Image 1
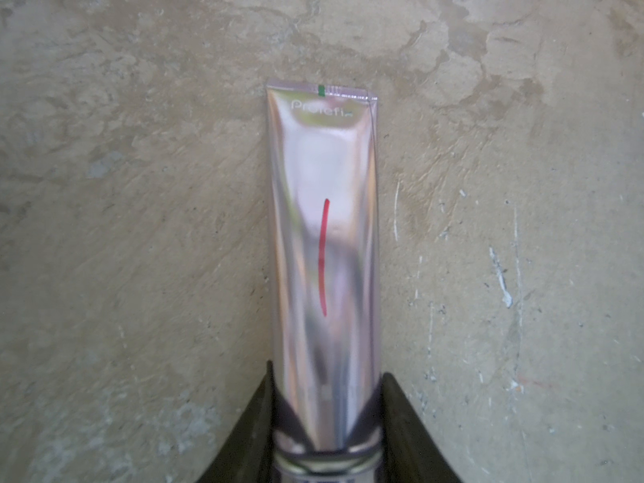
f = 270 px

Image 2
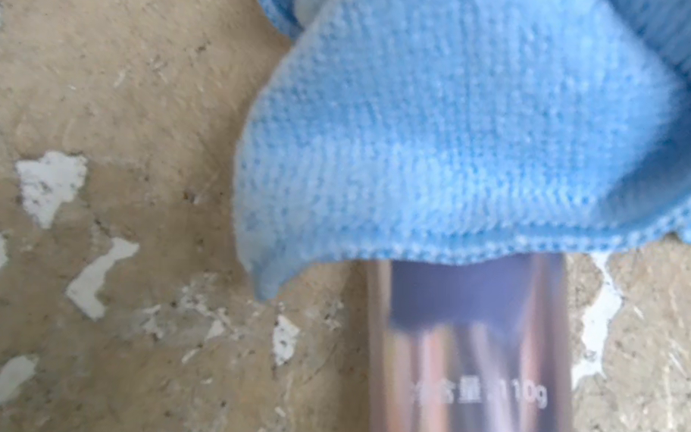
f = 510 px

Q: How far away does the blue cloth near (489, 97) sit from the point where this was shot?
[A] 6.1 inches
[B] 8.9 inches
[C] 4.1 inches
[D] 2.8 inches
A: D
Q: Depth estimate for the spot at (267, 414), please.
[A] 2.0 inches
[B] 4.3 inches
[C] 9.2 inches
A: B
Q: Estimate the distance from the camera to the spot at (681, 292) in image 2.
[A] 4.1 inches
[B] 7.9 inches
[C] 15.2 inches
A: A
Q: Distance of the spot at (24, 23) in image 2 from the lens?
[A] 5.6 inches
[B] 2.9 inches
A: A
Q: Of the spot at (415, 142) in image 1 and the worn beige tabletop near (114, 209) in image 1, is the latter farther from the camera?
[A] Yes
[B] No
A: B
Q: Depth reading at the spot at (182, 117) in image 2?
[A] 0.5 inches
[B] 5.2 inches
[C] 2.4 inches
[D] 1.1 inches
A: B
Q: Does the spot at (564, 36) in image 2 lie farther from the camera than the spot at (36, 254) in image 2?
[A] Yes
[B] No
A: B
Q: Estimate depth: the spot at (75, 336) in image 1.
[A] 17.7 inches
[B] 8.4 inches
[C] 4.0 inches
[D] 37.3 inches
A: C
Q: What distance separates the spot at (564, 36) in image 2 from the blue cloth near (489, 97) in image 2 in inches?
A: 0.5 inches.
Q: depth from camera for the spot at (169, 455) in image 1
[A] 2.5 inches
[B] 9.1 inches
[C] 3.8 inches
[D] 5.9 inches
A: C
